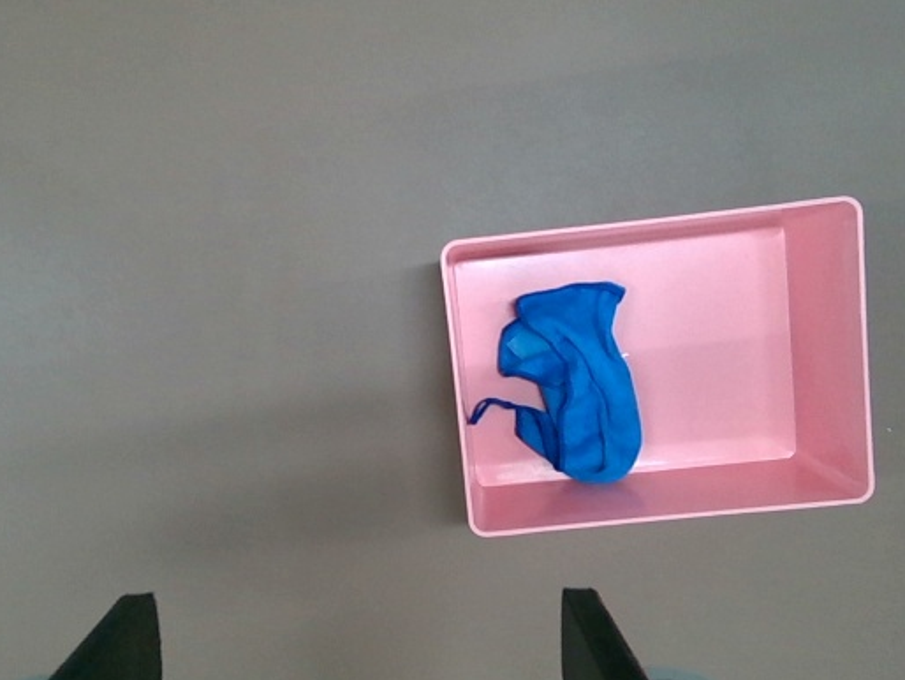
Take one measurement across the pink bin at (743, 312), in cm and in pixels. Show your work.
Physical size ≈ 33.8 cm
Edge pixels: (456, 386), (865, 348)
Size in pixels = sqrt((865 - 456)^2 + (386 - 348)^2) = 411 px
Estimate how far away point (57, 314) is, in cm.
66.1
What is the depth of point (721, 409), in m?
0.634
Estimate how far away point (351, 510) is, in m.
0.664
